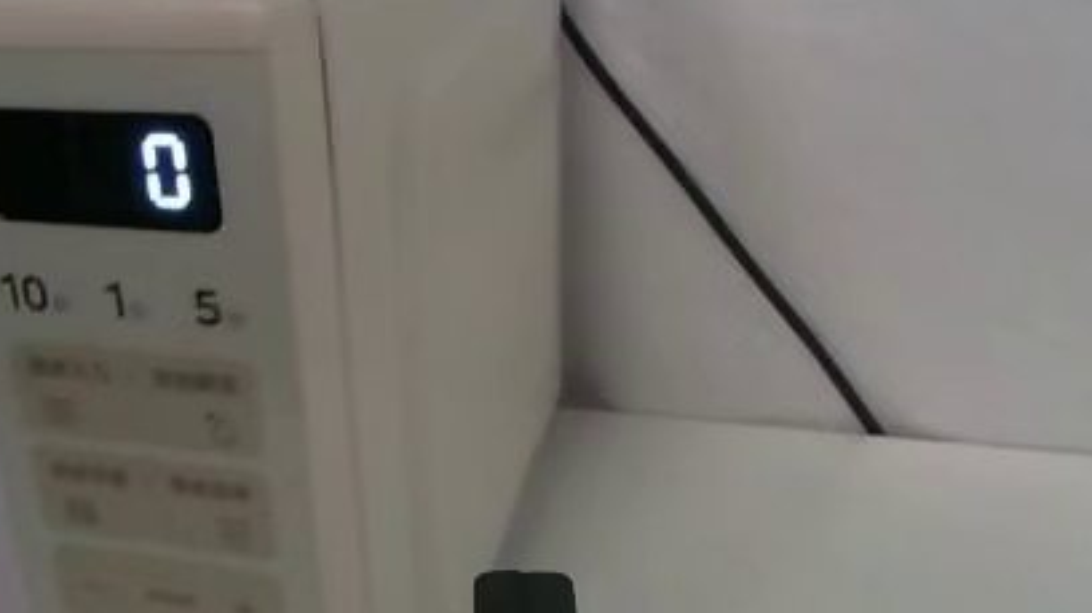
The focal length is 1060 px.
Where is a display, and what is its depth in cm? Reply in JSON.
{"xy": [57, 164], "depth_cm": 20.7}
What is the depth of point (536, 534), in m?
0.45
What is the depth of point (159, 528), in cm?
23.5
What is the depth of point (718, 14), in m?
0.45
